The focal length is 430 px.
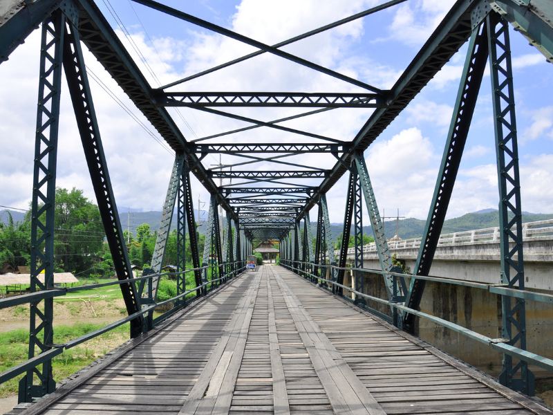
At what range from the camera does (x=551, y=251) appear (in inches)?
464

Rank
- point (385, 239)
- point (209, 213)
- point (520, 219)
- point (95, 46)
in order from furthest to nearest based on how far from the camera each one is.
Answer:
point (209, 213) → point (385, 239) → point (95, 46) → point (520, 219)

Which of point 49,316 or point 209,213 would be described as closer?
point 49,316

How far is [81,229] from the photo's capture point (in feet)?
254

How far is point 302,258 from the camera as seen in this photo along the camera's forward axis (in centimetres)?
3038

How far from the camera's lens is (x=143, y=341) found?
270 inches

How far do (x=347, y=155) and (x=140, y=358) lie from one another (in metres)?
10.3

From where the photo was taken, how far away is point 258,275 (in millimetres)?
32094

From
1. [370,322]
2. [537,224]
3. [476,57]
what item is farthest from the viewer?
[537,224]

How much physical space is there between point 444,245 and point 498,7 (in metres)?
14.3

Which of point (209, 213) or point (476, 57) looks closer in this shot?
point (476, 57)

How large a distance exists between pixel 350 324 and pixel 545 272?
727 cm

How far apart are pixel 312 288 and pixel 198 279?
5.93m

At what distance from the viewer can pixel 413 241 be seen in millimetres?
25719

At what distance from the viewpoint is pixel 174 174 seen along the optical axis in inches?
496

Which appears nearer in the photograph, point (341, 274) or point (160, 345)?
point (160, 345)

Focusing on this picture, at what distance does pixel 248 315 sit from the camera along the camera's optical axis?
32.3 ft

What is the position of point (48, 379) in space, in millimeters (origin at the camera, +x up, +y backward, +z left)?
(-1713, -4293, 2272)

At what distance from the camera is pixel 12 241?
67.2m

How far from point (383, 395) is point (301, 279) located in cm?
2144

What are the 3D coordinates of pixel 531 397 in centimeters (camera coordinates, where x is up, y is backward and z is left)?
(-181, -410, -242)

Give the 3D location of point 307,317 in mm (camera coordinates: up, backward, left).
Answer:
(-2408, -9461, -691)

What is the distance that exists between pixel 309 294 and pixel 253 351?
904 centimetres
